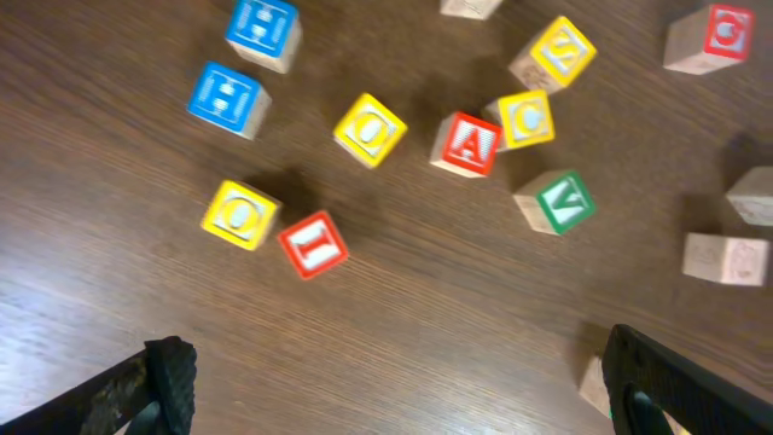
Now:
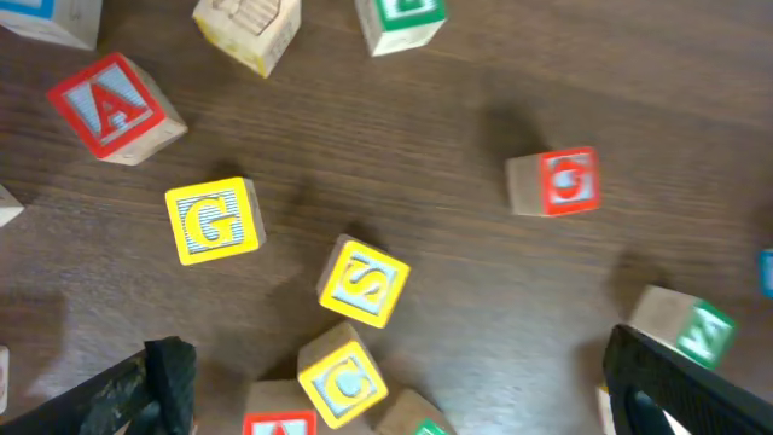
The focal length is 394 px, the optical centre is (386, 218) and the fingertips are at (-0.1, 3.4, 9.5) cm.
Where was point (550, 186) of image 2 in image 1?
[713, 31]
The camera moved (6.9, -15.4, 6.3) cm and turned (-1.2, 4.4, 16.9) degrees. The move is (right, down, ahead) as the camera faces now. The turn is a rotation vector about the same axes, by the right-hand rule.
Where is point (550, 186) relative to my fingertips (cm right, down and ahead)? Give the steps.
Same point in image 1: (713, 31)
Lens distortion: small
Without the rotation = (713, 31) rotated by (1.2, -4.4, -16.9) degrees = (604, -49)
Shift in y = -49 − 186 = -235 px
Pixels from centre = -49 − 218 = -267 px
Depth = (focal length × move down − pixels from centre × move ahead) ÷ shift = (394 × (-15.4) − (-267) × 6.3) ÷ (-235) = (-6067.6 − (-1682.1)) ÷ (-235) = -4385.5 ÷ (-235) = 18.7 cm
Right of the camera = (x − centre x) × depth ÷ focal length = (550 − 386) × 18.7 ÷ 394 = 7.8 cm
Down from the camera = (y − centre y) × depth ÷ focal length = (186 − 218) × 18.7 ÷ 394 = -1.5 cm
Offset = (right, down, depth) − fingertips = (7.8, -1.5, 18.7) − (-0.1, 3.4, 9.5) = (7.9, -4.9, 9.2) cm
If I closed now, would that point be between the fingertips? no
